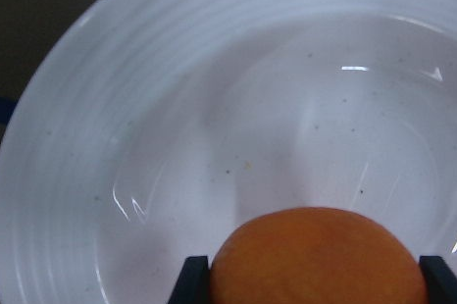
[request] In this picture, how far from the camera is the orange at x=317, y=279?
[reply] 123 millimetres.
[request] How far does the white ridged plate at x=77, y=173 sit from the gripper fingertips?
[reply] 86 millimetres.
